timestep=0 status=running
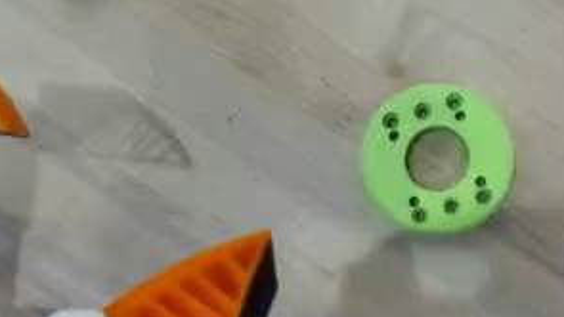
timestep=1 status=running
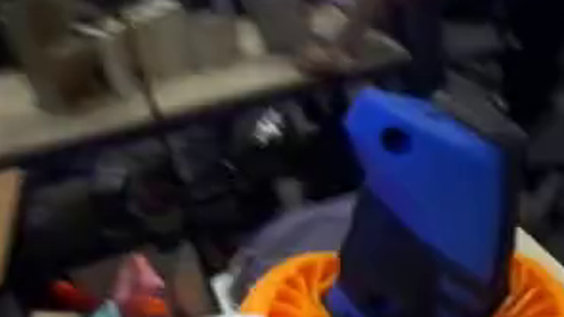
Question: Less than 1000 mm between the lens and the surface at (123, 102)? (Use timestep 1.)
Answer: no

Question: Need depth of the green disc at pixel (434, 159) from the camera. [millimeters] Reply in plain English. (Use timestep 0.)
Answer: Close to 415 mm.

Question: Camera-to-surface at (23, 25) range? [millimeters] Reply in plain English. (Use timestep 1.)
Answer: The camera is 2218 mm from the surface at (23, 25).

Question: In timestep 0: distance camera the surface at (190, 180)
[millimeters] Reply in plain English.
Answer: Its depth is about 450 mm.

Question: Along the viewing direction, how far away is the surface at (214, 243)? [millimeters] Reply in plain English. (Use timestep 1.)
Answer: 2443 mm or so.

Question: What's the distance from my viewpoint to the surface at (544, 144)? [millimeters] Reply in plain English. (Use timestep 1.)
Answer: 2060 mm, roughly.

